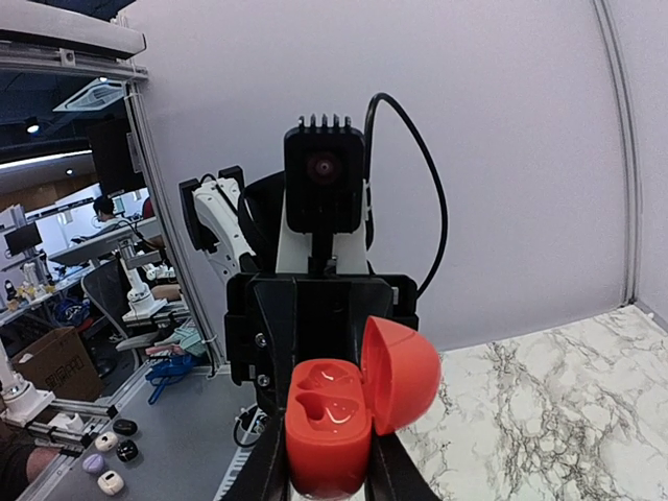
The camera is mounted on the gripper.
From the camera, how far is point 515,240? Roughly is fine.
Close to 67 centimeters.
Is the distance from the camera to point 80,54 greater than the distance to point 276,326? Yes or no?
yes
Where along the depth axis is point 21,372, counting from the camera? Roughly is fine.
Approximately 171 centimeters.
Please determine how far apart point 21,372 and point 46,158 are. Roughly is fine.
The distance is about 355 centimeters.
